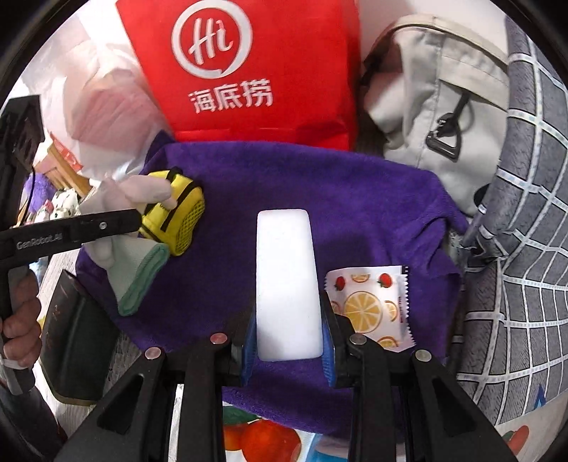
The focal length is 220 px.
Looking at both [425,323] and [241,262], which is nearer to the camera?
[425,323]

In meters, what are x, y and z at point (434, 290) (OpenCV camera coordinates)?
(0.095, 0.032, 0.117)

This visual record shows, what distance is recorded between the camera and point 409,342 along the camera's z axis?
0.114 metres

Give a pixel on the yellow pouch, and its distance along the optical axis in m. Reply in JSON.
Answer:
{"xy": [181, 216], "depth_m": 0.179}

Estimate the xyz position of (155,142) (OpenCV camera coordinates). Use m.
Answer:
(-0.189, -0.141, 0.245)

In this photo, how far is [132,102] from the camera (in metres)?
0.198

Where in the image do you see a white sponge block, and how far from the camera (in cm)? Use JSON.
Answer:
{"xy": [285, 280], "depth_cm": 9.9}

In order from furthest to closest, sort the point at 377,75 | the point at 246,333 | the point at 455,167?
the point at 377,75, the point at 455,167, the point at 246,333

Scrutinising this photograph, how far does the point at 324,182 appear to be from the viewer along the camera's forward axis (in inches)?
7.75

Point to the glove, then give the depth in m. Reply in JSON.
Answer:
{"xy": [124, 198], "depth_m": 0.143}

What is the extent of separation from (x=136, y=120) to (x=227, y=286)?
0.263 metres

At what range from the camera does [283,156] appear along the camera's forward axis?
0.201 meters

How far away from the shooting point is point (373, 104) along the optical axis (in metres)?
0.164

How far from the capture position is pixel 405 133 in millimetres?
161

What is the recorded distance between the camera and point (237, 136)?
0.212m

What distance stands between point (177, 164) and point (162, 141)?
53 mm

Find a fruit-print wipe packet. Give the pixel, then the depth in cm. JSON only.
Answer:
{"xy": [369, 305], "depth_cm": 13.5}

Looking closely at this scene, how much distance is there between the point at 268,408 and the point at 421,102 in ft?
0.807

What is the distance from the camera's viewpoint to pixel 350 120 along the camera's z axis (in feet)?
0.577

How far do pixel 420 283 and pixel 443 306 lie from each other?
25 millimetres

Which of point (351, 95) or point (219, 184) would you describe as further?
point (219, 184)

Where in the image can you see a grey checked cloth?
[525,213]

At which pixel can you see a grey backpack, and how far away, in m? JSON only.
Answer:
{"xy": [432, 99], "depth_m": 0.125}
